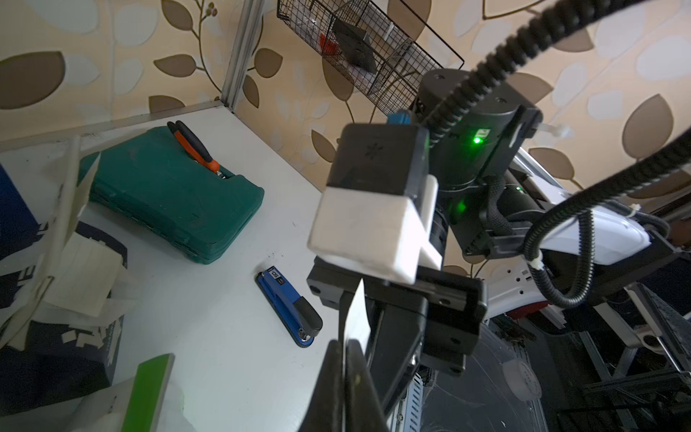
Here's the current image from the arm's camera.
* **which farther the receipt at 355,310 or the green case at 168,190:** the green case
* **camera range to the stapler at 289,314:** 44.7cm
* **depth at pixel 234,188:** 49.5cm
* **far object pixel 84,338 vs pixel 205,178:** pixel 205,178
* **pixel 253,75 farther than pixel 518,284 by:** 32.6cm
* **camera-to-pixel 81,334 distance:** 20.9cm
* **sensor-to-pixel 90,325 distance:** 21.8cm
